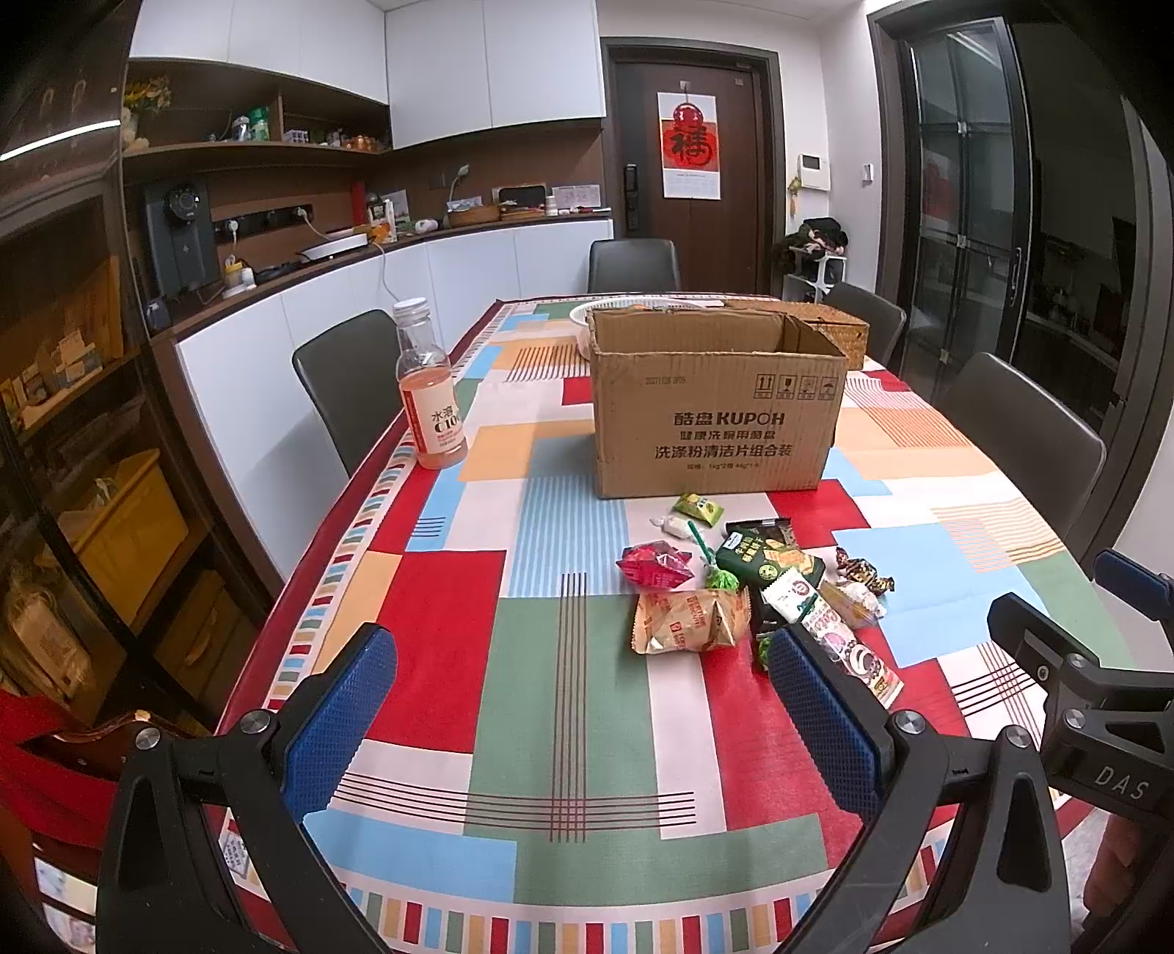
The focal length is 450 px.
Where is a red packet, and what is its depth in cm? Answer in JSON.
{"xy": [655, 566], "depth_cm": 31.5}
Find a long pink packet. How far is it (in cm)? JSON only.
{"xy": [844, 643], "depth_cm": 25.7}
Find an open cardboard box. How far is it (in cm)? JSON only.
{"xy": [716, 412], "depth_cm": 37.0}
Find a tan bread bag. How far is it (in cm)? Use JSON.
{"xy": [687, 621], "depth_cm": 27.7}
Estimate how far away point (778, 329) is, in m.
0.455
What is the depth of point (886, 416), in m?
0.557
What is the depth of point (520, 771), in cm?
23.0
